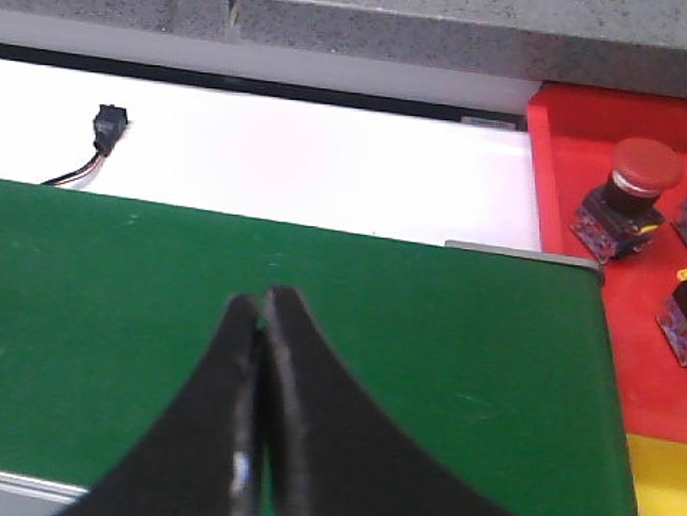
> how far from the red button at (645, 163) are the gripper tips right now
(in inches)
roughly 13.9 inches
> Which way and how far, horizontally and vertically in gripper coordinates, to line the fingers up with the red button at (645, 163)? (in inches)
Shift 8.3 inches to the right and 2.9 inches down.
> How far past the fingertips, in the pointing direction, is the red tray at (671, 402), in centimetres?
Approximately 21.6 centimetres.
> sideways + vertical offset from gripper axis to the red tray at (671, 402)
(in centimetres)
In the end effector's frame, pointing the fingers straight at the red tray at (671, 402) calls for a shift of 21.6 centimetres to the right and 18.7 centimetres down.
